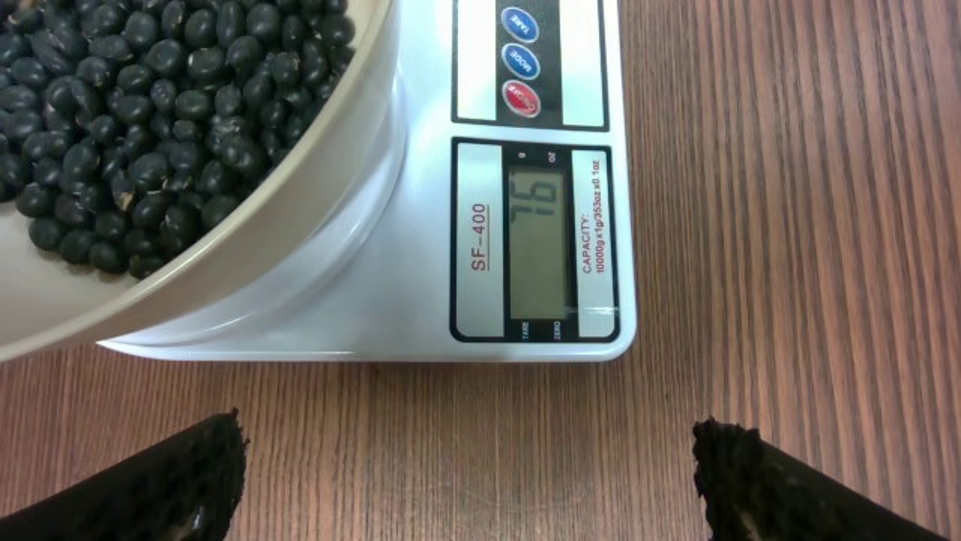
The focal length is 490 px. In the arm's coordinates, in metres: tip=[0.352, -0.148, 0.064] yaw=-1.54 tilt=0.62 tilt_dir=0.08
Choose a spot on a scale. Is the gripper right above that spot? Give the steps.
Scale: pixel (466, 265)
Where the gripper would land: (485, 403)
Offset right in the picture ≈ -0.007 m
Offset up in the picture ≈ 0.045 m
Picture right, in the arm's axes = (cos(yaw), sin(yaw)) = (cos(-1.54), sin(-1.54)) = (0.031, -1.000)
Picture up, in the arm's axes = (-sin(yaw), cos(yaw)) = (1.000, 0.031)
Move = offset right × picture right + offset up × picture up = -0.007 × (0.031, -1.000) + 0.045 × (1.000, 0.031) = (0.045, 0.008) m
Goal = tip + move = (0.352, -0.148) + (0.045, 0.008) = (0.397, -0.140) m
Distance to move = √(0.045² + 0.008²) = 0.046 m
Lined up (within 0.02 m)? 0.046 ≥ 0.02, so no
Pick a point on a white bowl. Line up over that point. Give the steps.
White bowl: pixel (68, 305)
Where the gripper would land: (485, 403)
Offset right in the picture ≈ -0.109 m
Offset up in the picture ≈ 0.028 m
Picture right, in the arm's axes = (cos(yaw), sin(yaw)) = (cos(-1.54), sin(-1.54)) = (0.031, -1.000)
Picture up, in the arm's axes = (-sin(yaw), cos(yaw)) = (1.000, 0.031)
Move = offset right × picture right + offset up × picture up = -0.109 × (0.031, -1.000) + 0.028 × (1.000, 0.031) = (0.025, 0.110) m
Goal = tip + move = (0.352, -0.148) + (0.025, 0.110) = (0.377, -0.038) m
Distance to move = √(0.025² + 0.110²) = 0.113 m
Already lined up (within 0.02 m)? 0.113 ≥ 0.02, so no
